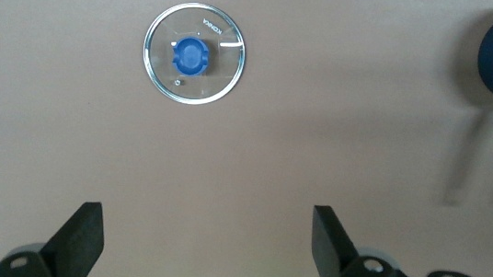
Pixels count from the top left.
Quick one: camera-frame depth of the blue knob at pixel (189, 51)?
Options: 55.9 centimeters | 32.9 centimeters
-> 55.9 centimeters
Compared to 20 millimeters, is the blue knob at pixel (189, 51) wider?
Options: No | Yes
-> Yes
